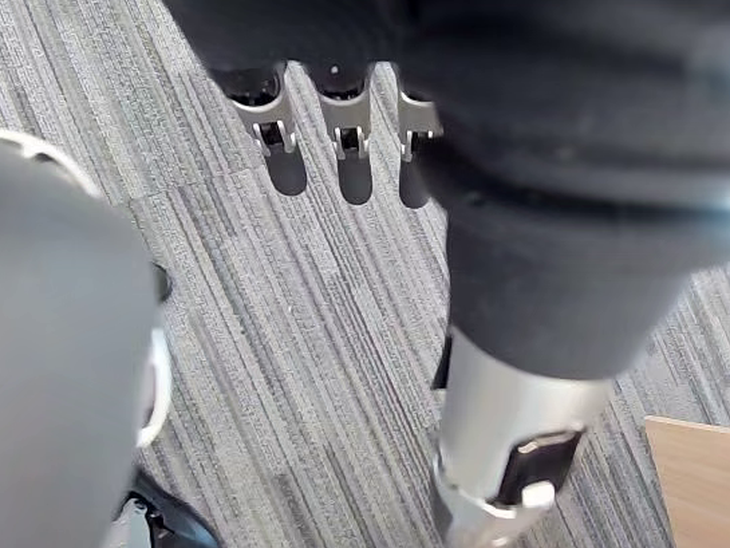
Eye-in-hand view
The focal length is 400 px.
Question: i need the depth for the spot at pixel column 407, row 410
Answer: ~0.620 meters

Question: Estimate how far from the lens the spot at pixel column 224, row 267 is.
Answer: ~0.571 meters

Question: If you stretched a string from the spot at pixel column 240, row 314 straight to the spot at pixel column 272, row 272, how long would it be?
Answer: ~0.071 meters

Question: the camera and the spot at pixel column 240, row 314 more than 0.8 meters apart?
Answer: nope

